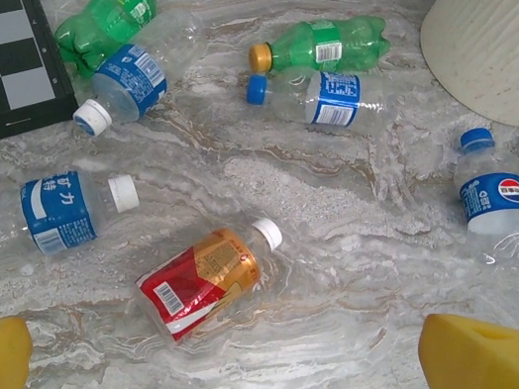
**Question:** If the gripper needs to reach the blue-labelled bottle at (45,217), does it go right or left from the camera's viewpoint?
[A] right
[B] left
**Answer:** [B]

**Question:** If I poke the right side of the red-and-gold-labelled bottle at (198,281), as seen in the image, does it move closer to the blue-labelled bottle at (45,217)?
[A] yes
[B] no
**Answer:** [A]

**Question:** Measuring the blue-capped bottle at (490,192)'s sideways offset from the gripper along the camera's left-to-right axis, is it positive or negative?
[A] positive
[B] negative
**Answer:** [A]

**Question:** If the arm must stay on the far side of the red-and-gold-labelled bottle at (198,281) from the blue-capped bottle at (490,192), which side of the red-and-gold-labelled bottle at (198,281) should it be on, left or right?
[A] right
[B] left
**Answer:** [B]

